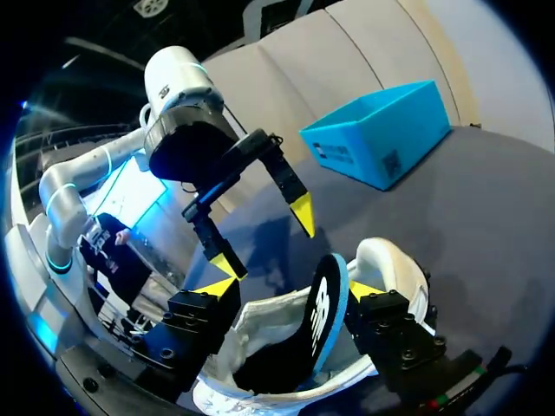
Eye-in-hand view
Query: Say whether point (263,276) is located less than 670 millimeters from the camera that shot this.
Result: Yes
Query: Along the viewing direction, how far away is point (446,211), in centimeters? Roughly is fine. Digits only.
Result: 19
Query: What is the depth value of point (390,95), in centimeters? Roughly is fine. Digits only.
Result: 42
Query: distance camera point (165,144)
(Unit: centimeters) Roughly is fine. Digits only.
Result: 10
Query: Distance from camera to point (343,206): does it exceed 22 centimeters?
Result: Yes
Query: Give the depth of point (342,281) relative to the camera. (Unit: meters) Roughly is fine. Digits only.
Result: 0.08
